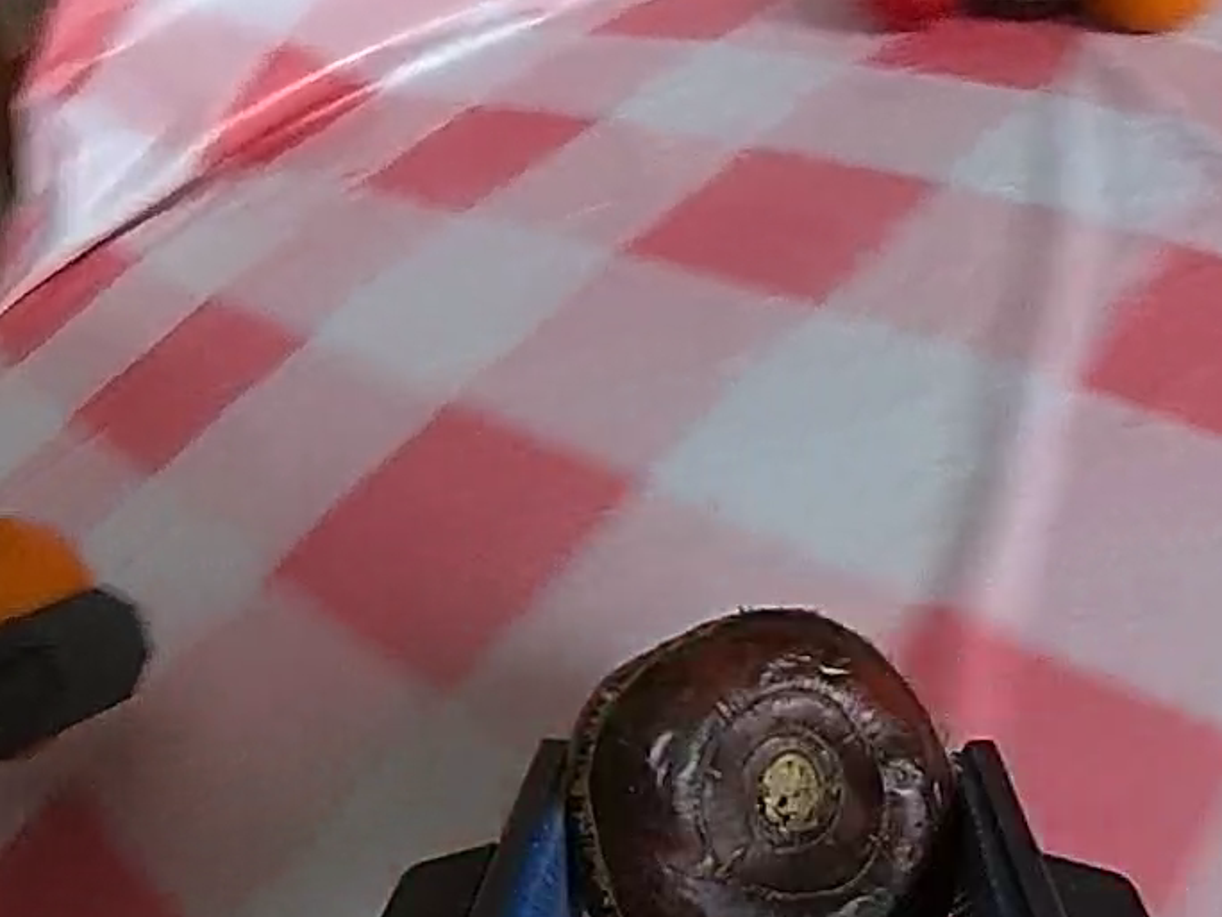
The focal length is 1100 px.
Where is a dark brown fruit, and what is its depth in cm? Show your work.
Location: (753, 773)
Edges: (573, 822), (948, 807)
Apparent span = √((948 − 573)² + (822 − 807)²) = 375 px
Actual span ≈ 3.8 cm
Distance from the camera = focal length × actual span ÷ apparent span = 1100 × 3.8 ÷ 375 = 11.1 cm
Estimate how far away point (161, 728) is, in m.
0.177
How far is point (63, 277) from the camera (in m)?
0.315
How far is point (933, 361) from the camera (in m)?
0.210
